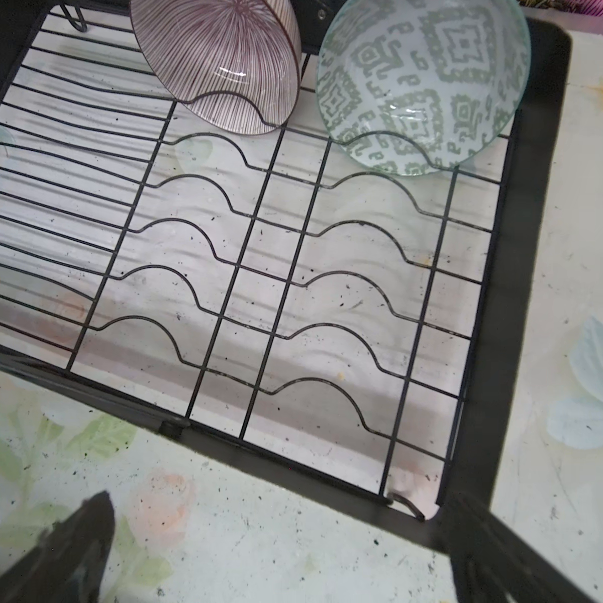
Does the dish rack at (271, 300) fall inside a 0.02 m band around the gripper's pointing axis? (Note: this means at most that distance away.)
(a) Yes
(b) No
(a)
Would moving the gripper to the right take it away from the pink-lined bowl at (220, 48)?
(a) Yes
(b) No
(a)
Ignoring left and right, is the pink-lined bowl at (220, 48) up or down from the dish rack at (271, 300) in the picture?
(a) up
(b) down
(a)
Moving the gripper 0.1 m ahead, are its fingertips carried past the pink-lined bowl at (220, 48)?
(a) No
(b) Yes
(a)
